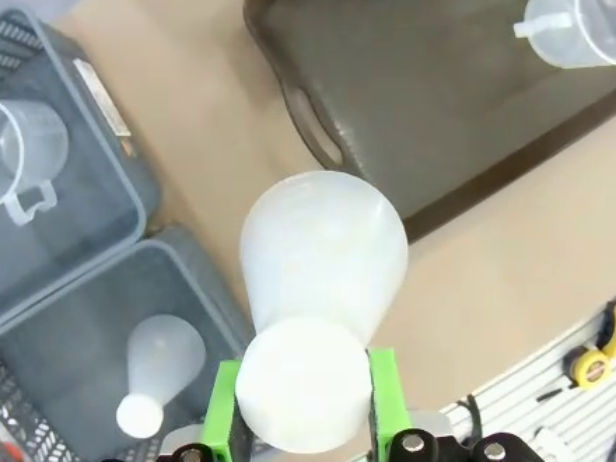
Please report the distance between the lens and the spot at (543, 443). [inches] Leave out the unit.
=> 28.7
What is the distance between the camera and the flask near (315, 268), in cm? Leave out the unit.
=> 16.9
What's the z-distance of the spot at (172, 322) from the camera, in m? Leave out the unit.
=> 0.504
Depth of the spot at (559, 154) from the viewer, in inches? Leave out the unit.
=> 20.3
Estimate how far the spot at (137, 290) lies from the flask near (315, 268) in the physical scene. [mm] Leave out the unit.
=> 386
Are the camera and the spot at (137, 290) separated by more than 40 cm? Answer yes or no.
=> Yes
